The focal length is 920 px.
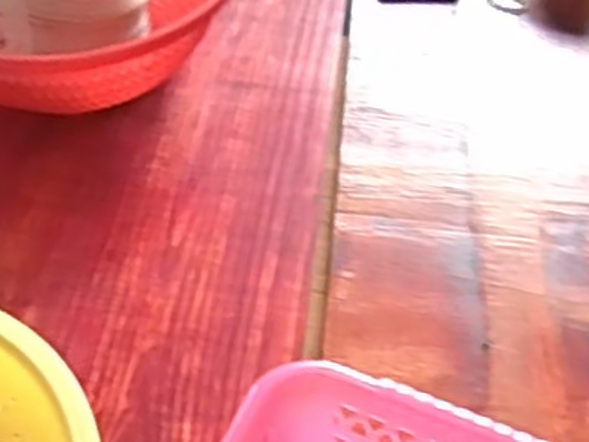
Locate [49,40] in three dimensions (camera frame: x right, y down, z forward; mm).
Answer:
(-171, -126, 633)

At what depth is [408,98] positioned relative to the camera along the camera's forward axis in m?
0.70

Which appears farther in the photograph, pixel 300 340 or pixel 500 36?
pixel 500 36

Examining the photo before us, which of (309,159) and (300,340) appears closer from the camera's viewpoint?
(300,340)

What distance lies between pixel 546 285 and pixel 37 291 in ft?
1.04

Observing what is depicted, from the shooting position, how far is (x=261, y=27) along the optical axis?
0.76 m

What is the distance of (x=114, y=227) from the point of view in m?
0.60

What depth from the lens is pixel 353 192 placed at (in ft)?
2.12

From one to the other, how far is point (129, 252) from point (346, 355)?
0.15 meters

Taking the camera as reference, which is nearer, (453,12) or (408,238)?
(408,238)

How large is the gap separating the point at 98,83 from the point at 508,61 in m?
0.33

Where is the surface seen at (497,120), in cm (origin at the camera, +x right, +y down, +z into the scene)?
(15.2, -7.5, 68.6)

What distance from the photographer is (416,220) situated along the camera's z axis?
0.62 meters

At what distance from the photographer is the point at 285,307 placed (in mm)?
563

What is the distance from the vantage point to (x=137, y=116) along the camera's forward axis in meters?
0.68

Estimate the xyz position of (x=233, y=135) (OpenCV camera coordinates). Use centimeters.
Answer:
(-4.4, -6.2, 66.7)

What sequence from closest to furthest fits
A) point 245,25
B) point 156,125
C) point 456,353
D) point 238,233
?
point 456,353 < point 238,233 < point 156,125 < point 245,25

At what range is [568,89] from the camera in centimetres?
71.7

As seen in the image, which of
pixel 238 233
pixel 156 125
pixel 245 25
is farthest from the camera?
pixel 245 25

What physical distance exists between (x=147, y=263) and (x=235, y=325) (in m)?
0.07

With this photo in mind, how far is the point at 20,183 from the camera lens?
627 mm

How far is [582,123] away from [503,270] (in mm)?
161

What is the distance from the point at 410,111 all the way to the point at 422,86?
0.03 meters
